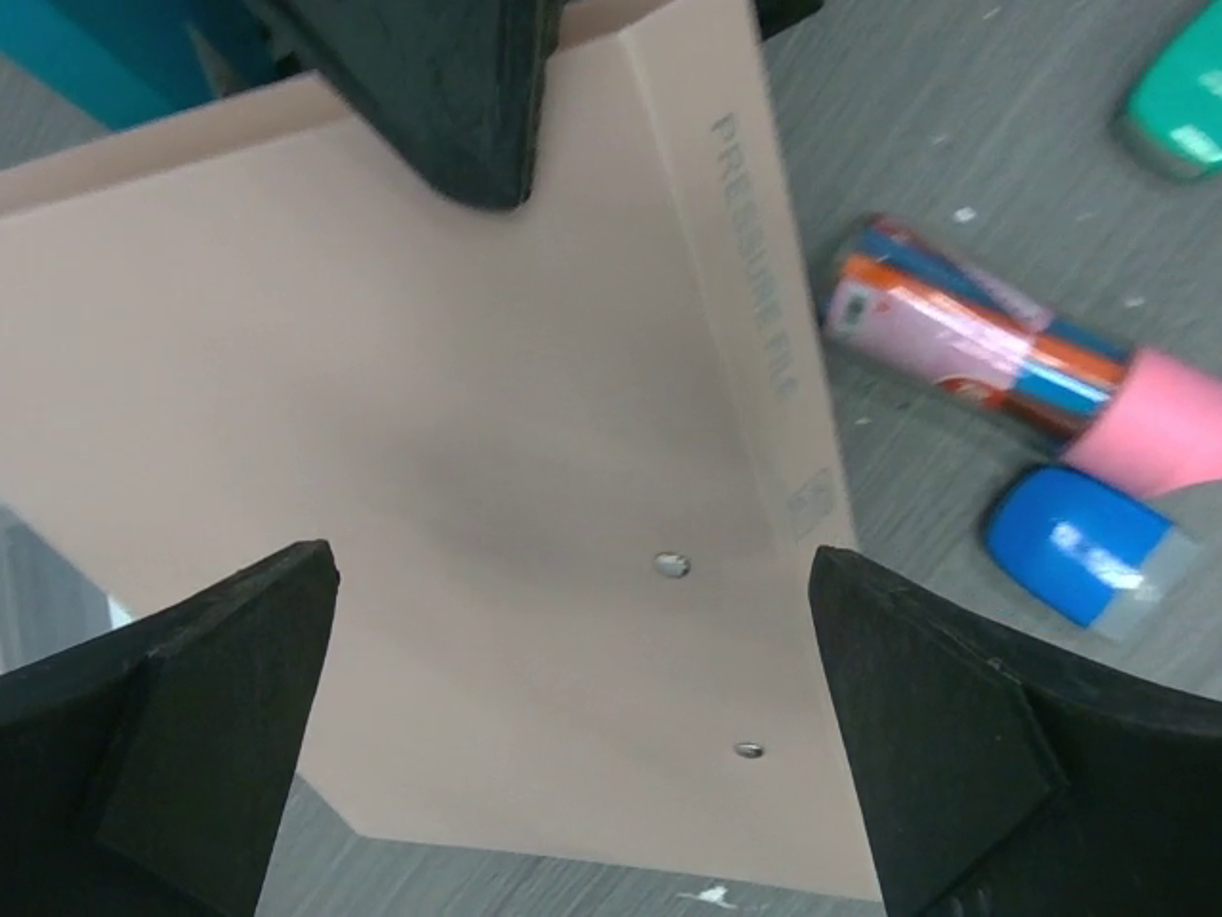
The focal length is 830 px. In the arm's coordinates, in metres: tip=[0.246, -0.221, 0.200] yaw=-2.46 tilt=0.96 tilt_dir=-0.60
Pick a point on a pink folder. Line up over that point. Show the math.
Pink folder: at (350, 383)
Spot straight below the gripper: (605, 553)
Gap right in the picture ≈ -0.041 m
Gap up in the picture ≈ 0.033 m
Picture right, in the arm's axes = (cos(yaw), sin(yaw)) = (cos(-2.46), sin(-2.46)) = (-0.777, -0.630)
Picture up, in the arm's axes = (-sin(yaw), cos(yaw)) = (0.630, -0.777)
Move = gap right × picture right + gap up × picture up = -0.041 × (-0.777, -0.630) + 0.033 × (0.630, -0.777) = (0.053, 0.000) m
Goal = tip + move = (0.246, -0.221) + (0.053, 0.000) = (0.299, -0.221) m
Distance to move = √(0.053² + 0.000²) = 0.053 m
Lined up already (within 0.02 m)? 0.053 ≥ 0.02, so no
